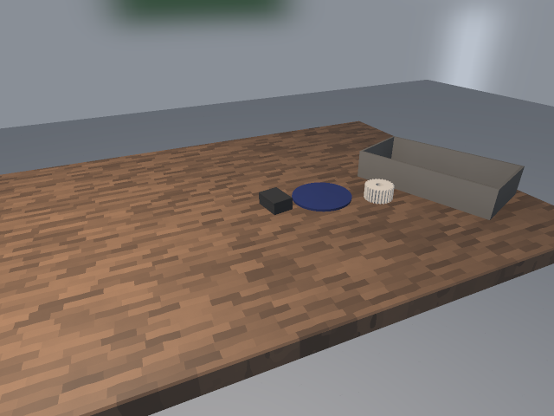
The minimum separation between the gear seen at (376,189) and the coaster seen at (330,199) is 0.8 inches.
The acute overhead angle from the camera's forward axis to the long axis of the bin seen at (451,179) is 43 degrees.
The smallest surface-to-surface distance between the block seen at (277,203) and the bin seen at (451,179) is 6.7 inches.
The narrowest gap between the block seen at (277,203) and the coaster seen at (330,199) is 0.6 inches.
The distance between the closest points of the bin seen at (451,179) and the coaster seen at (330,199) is 2.4 inches.
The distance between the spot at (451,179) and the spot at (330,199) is 7.3 inches.
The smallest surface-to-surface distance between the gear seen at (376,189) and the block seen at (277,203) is 4.9 inches.
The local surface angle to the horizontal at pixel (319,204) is 1 degree.
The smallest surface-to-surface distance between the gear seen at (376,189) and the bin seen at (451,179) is 1.0 inches.
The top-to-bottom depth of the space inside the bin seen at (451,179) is 1.8 inches.
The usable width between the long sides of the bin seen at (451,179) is 4.3 inches.
